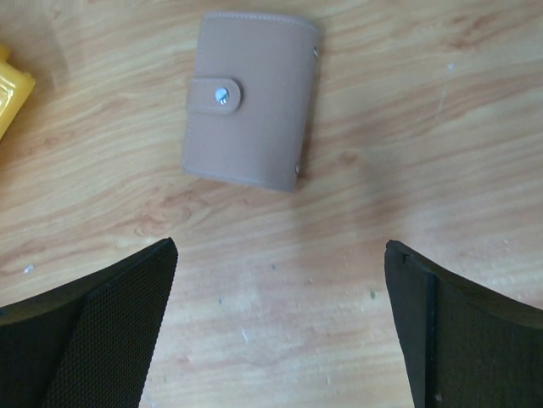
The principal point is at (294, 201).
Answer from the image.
Describe the silver stud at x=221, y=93's position with the gripper's fingertips as the reference point: three values x, y, z in centimetres, camera axes x right, y down, z forward.
(-3.8, -8.6, 7.4)
